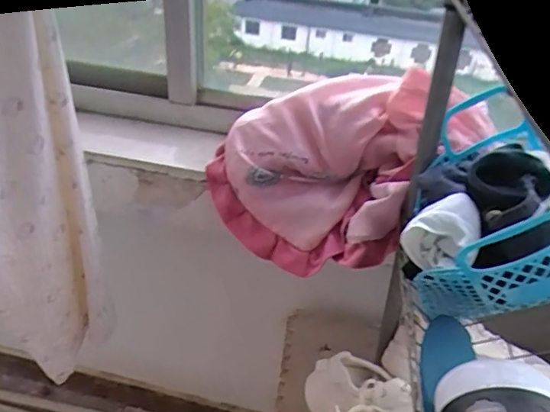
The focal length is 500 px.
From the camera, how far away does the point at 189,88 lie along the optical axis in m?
0.88

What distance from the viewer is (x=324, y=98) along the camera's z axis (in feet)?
2.33

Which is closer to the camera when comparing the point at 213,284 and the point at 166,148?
the point at 166,148

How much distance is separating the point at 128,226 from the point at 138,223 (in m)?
0.03

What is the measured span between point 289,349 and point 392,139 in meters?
0.64

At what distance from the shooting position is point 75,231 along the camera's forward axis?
28.78 inches

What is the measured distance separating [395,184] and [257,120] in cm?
21.5

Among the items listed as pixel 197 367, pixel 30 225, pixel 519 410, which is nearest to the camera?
pixel 519 410

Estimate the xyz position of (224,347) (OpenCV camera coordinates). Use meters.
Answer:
(-0.125, 0.353, 1.243)

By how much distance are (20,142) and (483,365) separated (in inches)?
20.71

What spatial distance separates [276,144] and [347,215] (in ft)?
0.47

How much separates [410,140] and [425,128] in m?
0.08

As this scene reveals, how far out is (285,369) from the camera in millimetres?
1194

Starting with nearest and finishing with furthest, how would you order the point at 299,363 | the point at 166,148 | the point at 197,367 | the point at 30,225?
the point at 30,225
the point at 166,148
the point at 299,363
the point at 197,367

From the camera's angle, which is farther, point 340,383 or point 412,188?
point 340,383

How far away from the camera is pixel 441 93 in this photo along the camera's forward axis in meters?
0.55

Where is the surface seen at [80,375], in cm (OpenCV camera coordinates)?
(-53.5, 46.8, 137.3)

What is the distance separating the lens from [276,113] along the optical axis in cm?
70.3

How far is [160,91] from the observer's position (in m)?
0.86

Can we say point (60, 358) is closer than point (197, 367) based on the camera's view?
Yes

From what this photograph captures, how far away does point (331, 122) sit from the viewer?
0.69 metres

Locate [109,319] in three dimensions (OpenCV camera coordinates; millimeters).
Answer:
(-272, 187, 821)

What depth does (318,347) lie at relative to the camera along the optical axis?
3.574 feet
